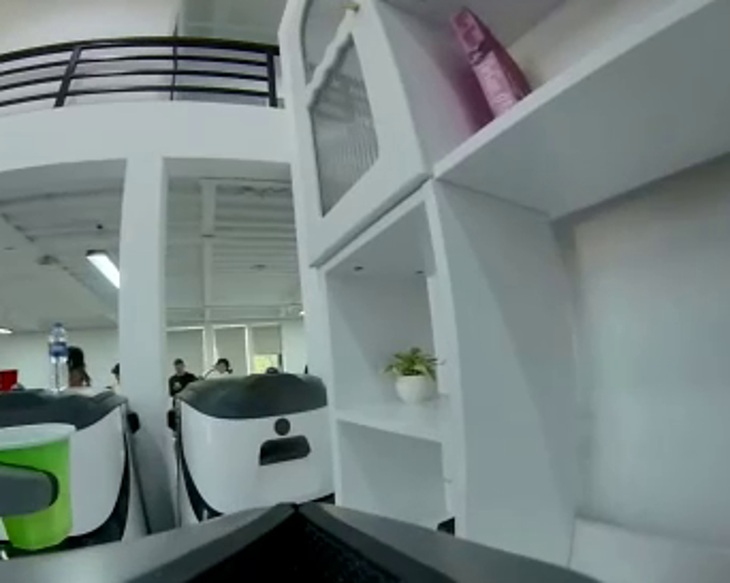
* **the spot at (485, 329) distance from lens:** 31.1 centimetres
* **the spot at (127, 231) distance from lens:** 134.8 centimetres
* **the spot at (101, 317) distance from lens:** 344.3 centimetres
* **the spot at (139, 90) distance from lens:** 172.7 centimetres
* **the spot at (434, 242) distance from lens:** 32.1 centimetres
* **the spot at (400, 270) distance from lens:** 56.9 centimetres
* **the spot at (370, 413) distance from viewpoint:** 42.7 centimetres
